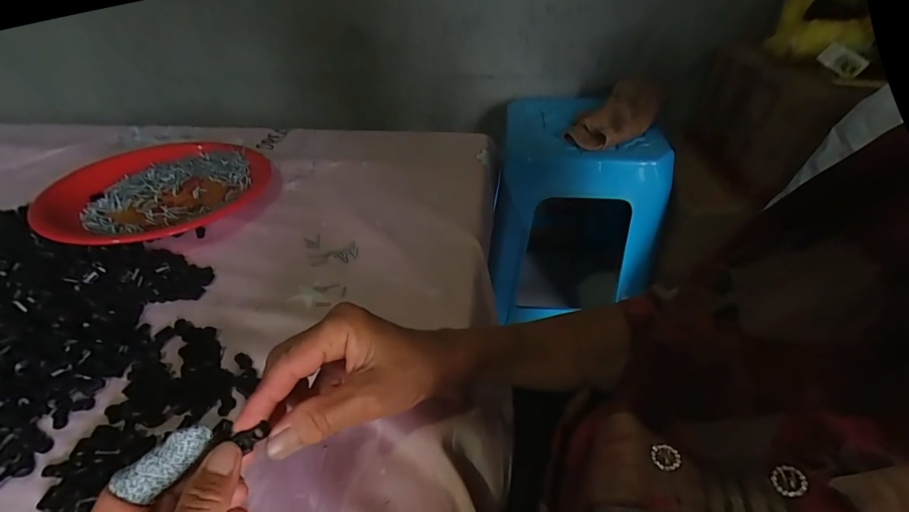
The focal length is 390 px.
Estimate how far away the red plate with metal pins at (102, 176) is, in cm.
51.9
